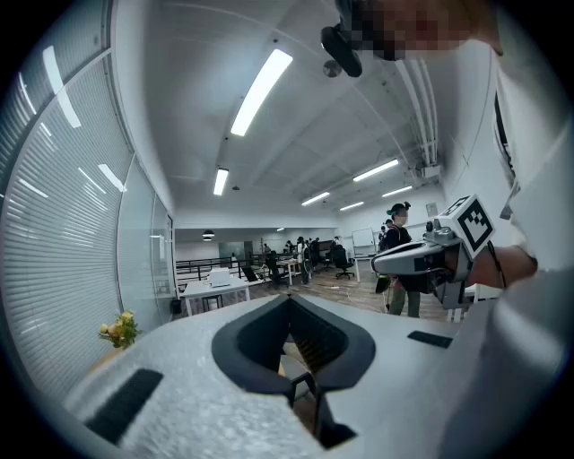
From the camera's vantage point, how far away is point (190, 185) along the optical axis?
370.6cm

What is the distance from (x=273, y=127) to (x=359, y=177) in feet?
8.431

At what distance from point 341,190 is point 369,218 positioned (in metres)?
2.110

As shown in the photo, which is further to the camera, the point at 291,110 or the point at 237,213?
the point at 237,213

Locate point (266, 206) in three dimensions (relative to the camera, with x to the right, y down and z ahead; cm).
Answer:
(-85.4, -91.2, 551.2)

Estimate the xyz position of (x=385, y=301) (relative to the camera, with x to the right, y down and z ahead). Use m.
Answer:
(1.874, 1.406, 2.081)

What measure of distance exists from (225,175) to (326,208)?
5.886 metres

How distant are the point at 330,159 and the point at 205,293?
176.01 inches

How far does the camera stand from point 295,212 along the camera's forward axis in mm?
6297

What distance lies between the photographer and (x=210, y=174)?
352.7cm

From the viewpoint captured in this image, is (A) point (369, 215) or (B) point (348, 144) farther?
(A) point (369, 215)

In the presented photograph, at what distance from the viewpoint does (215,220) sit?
436.9 centimetres

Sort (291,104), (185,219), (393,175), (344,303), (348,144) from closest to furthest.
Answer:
(291,104) < (344,303) < (348,144) < (185,219) < (393,175)

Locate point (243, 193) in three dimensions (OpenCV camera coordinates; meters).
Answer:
(-1.697, -1.371, 4.999)

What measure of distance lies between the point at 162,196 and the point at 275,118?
2803 millimetres

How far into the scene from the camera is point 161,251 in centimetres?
218.9

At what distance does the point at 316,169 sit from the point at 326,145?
1.164 metres

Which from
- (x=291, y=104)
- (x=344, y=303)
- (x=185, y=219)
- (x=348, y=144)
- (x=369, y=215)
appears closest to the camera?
(x=291, y=104)

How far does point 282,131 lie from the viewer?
263.4 centimetres

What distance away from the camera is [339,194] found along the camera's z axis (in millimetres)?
6280

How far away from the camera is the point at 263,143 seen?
9.683 feet

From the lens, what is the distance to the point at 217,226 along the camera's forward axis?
14.387 ft
